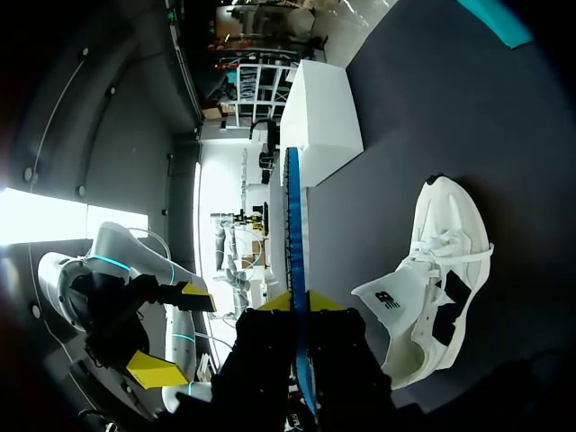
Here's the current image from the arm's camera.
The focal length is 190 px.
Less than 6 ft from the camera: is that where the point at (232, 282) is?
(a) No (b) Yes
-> b
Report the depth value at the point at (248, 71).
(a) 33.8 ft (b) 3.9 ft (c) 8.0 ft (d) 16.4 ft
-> c
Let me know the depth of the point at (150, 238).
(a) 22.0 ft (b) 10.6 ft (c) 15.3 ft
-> b
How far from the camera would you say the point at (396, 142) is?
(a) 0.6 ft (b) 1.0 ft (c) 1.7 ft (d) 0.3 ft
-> b
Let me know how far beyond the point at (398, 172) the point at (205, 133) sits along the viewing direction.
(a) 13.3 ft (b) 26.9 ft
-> a
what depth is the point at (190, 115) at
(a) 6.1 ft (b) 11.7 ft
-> b
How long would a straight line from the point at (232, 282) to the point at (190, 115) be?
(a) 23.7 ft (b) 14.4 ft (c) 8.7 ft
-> b
